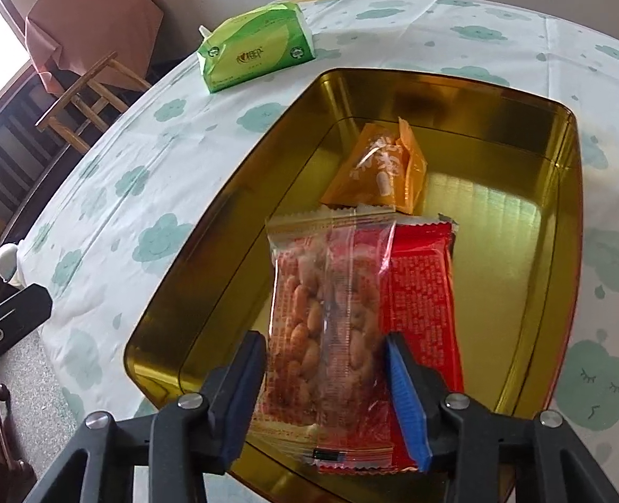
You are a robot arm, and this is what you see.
**Question:** What's the depth to the surface at (590, 179) (millimetres)?
**Answer:** approximately 158 millimetres

**Question:** The surface at (95, 132) nearer to the lens than the surface at (519, 88)? True or false?
**Answer:** false

**Question:** What's the range from the camera to the surface at (600, 282) (millimetres)?
**Answer:** approximately 128 millimetres

**Question:** How far does the camera sit from the surface at (275, 378) (millimetres)?
**Answer:** approximately 112 millimetres

**Question:** So how far away from us is the surface at (467, 63) in this picture (millimetres)?
**Answer:** approximately 254 millimetres

